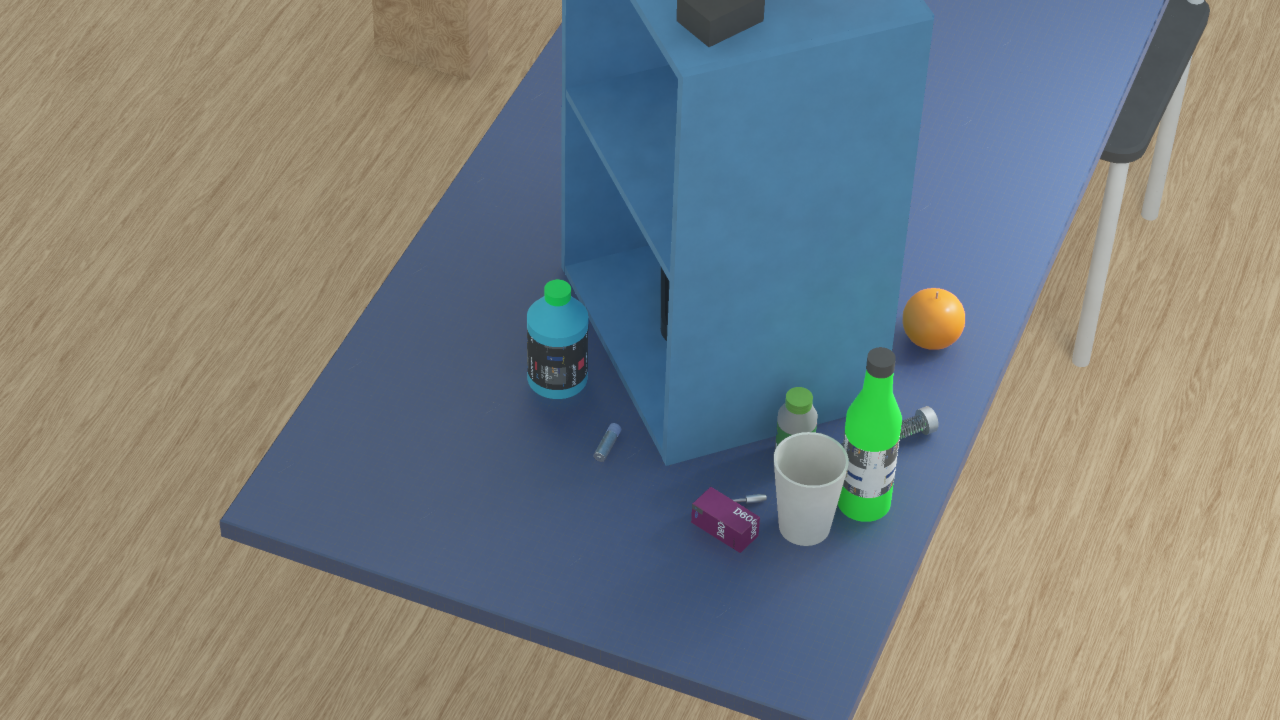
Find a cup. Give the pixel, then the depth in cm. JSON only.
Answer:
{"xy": [808, 485], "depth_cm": 293.9}

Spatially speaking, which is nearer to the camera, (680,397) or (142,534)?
(680,397)

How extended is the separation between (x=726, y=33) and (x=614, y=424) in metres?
0.57

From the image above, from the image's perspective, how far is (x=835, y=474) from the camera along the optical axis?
9.853 feet

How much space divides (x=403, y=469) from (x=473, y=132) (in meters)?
1.73

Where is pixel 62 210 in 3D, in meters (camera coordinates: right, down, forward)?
(-0.962, -0.249, 4.574)

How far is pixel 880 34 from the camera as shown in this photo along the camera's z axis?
2755 mm

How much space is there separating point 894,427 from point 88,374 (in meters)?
1.77

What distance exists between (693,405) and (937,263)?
17.97 inches

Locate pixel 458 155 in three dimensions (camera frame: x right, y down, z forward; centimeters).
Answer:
(-31.0, -34.9, 469.3)

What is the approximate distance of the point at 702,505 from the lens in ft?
9.90

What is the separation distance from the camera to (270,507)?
3.05 m

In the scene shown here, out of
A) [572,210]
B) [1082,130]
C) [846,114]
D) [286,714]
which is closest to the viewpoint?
[846,114]

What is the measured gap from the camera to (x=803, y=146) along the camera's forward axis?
282.5 centimetres

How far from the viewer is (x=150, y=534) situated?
4.09 meters

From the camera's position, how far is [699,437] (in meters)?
3.09

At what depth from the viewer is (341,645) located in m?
3.95
